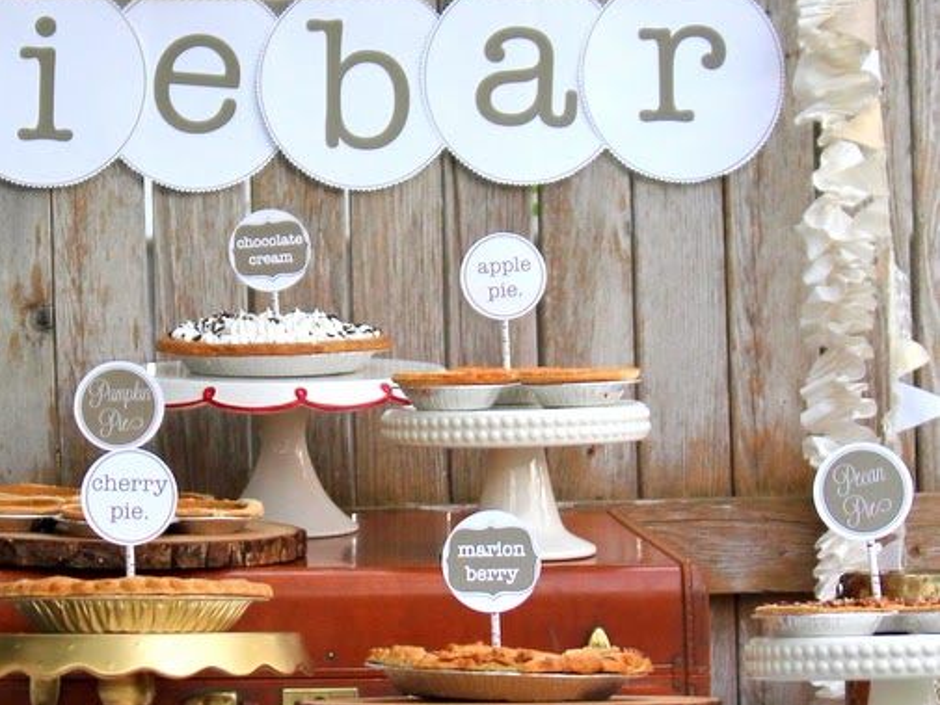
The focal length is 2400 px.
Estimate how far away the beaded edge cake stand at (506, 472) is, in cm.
259.6
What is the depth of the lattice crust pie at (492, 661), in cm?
217.2
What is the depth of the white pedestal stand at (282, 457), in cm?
283.6
